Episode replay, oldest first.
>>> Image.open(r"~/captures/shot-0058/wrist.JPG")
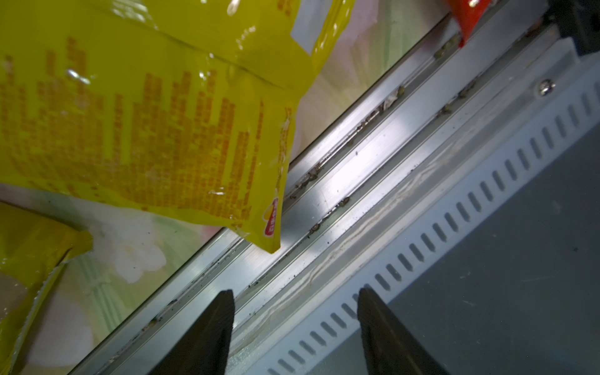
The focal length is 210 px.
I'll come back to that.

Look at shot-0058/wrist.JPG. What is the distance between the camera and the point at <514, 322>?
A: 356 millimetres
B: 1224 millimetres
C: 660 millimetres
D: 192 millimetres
D: 192 millimetres

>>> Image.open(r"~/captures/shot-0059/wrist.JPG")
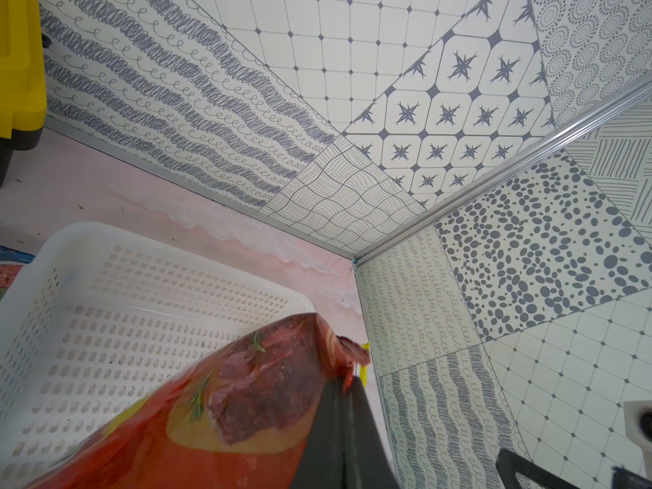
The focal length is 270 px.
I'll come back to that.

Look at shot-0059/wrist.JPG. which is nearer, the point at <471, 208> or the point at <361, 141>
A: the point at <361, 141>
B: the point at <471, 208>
A: the point at <361, 141>

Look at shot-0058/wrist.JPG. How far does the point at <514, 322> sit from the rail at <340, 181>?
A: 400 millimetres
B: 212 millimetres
B: 212 millimetres

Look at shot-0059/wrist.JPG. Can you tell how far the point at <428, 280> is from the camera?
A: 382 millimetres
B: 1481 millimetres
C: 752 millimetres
C: 752 millimetres

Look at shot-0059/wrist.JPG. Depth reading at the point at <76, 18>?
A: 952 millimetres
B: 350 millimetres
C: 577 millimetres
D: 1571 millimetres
B: 350 millimetres

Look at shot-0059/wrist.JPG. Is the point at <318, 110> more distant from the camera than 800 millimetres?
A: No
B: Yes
A: No

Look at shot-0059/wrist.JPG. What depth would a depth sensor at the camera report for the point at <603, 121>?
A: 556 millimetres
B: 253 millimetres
A: 556 millimetres

